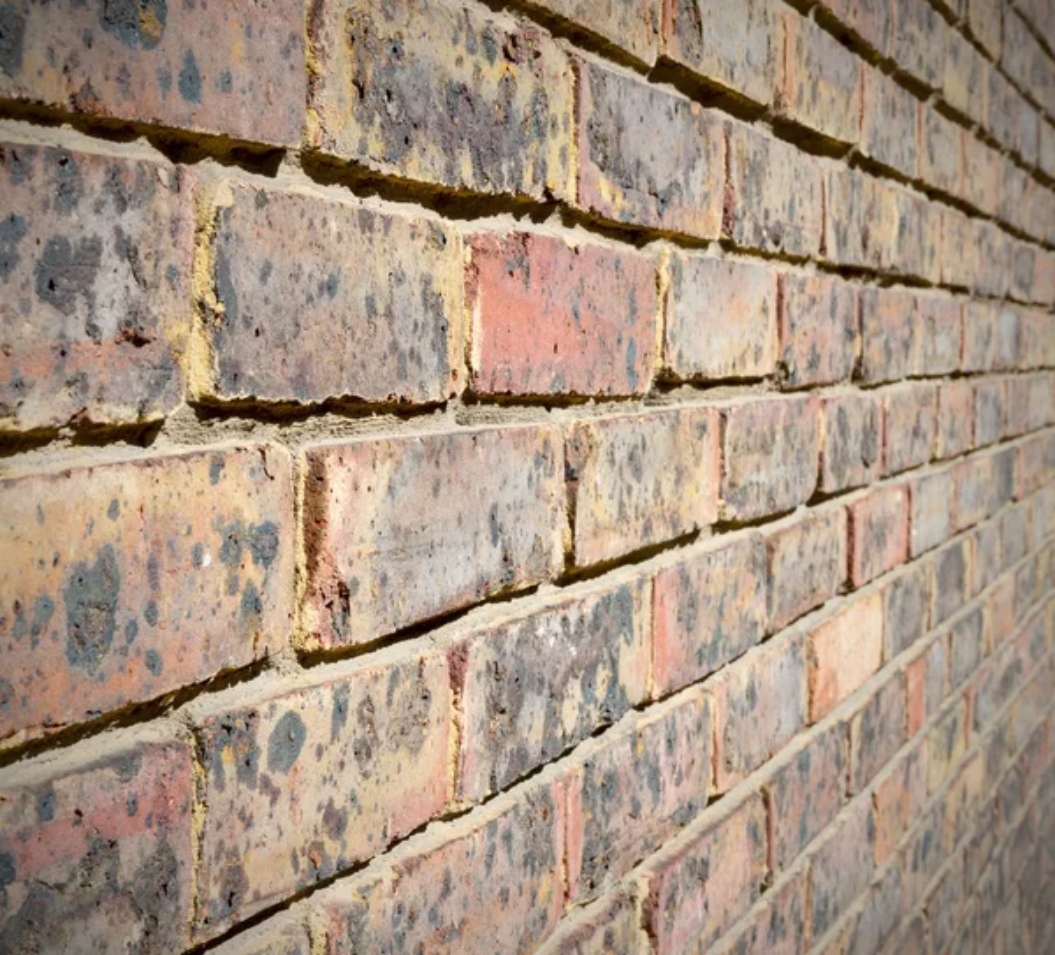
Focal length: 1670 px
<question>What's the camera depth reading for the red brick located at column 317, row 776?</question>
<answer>66 centimeters.</answer>
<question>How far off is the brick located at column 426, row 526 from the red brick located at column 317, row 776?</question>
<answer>12 centimeters.</answer>
